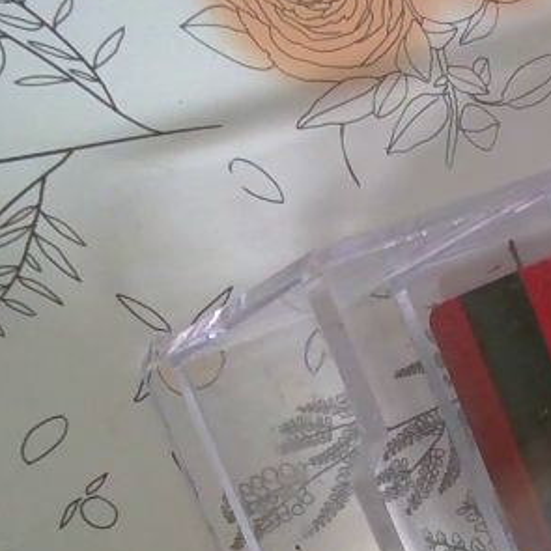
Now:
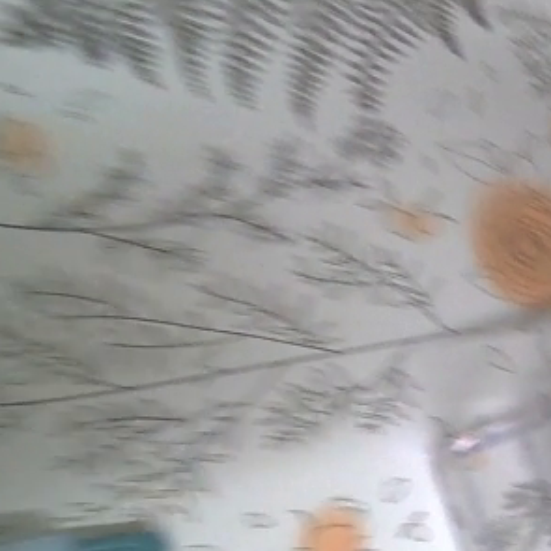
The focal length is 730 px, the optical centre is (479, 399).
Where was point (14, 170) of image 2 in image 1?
out of view
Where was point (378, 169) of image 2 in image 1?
out of view
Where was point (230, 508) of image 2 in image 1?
out of view
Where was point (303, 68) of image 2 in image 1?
out of view
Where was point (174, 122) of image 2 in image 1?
out of view
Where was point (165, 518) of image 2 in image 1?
out of view
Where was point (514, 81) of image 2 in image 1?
out of view
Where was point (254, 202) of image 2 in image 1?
out of view
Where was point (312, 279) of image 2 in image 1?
out of view
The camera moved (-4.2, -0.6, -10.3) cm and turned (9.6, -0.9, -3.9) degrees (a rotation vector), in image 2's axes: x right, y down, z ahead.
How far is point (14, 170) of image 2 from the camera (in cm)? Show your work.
In image 1: out of view, so can't triangulate
Depth: about 18.7 cm
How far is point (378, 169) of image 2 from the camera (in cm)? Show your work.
In image 1: out of view, so can't triangulate
Depth: about 23.3 cm
